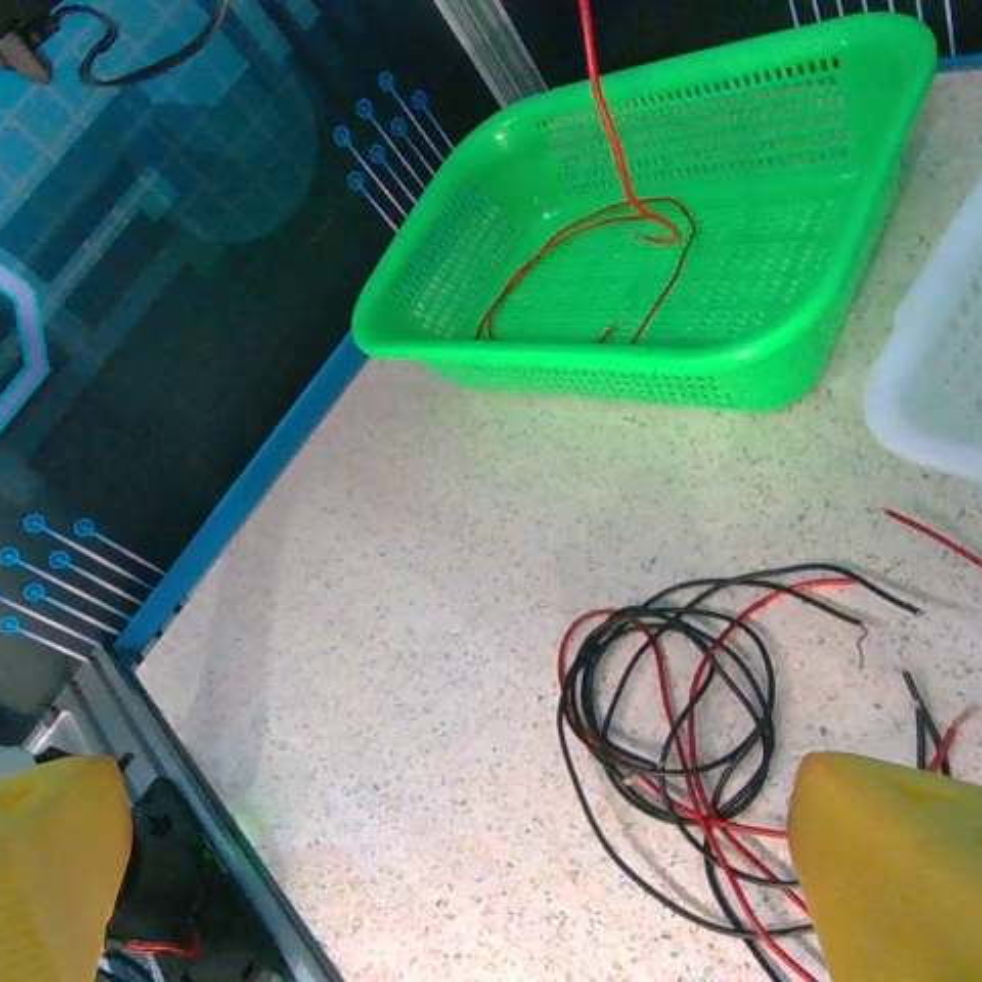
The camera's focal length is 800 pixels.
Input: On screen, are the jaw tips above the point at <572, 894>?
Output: yes
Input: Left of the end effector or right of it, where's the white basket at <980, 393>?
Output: right
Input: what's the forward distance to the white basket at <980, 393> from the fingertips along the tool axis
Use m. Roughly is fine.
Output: 0.27
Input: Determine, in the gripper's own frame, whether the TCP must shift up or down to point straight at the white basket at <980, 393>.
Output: down
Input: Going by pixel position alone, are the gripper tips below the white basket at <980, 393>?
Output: yes
